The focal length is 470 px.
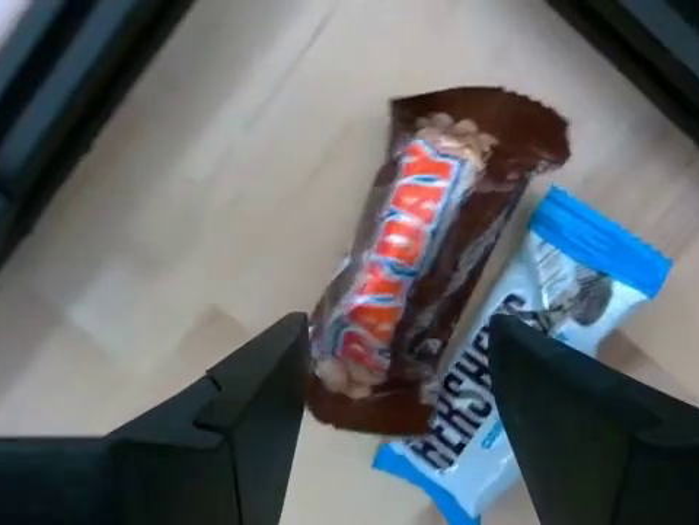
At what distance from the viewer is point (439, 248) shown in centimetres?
10.6

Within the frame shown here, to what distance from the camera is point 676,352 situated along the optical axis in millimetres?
127

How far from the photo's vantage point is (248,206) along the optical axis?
13.1 centimetres

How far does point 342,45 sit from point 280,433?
0.095 m

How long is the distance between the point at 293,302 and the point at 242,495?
73 mm

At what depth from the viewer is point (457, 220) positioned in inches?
4.16

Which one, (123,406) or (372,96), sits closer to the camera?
(372,96)

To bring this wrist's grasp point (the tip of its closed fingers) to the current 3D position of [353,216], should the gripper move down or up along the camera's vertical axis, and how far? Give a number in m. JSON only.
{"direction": "up", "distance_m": 0.030}

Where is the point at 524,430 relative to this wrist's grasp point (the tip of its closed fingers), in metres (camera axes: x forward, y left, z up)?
(-0.023, -0.018, -0.013)

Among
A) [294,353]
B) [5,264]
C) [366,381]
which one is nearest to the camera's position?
[294,353]

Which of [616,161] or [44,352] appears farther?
[44,352]

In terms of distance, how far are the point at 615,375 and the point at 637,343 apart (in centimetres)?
6.8

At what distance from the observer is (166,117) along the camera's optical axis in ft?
0.423

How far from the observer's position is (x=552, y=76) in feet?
0.388

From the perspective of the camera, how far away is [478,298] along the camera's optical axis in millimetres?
128

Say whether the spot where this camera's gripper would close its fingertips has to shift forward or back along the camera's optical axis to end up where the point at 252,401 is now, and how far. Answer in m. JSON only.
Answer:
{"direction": "back", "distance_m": 0.041}

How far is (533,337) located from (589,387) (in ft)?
0.071

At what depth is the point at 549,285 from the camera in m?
0.117

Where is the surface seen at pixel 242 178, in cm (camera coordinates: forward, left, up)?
(13.0, 2.9, 2.3)

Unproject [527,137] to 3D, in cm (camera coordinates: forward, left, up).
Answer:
(10.5, -4.0, 2.8)

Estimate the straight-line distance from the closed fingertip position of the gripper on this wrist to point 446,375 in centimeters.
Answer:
2.5

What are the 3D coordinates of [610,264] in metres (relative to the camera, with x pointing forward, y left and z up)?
(0.111, -0.063, -0.001)

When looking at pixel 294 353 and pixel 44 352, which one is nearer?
pixel 294 353

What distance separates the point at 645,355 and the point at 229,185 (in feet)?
0.409

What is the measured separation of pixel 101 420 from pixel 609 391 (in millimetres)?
142

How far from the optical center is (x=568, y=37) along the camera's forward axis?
11.6 cm

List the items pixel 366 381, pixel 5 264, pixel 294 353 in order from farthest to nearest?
pixel 5 264, pixel 366 381, pixel 294 353
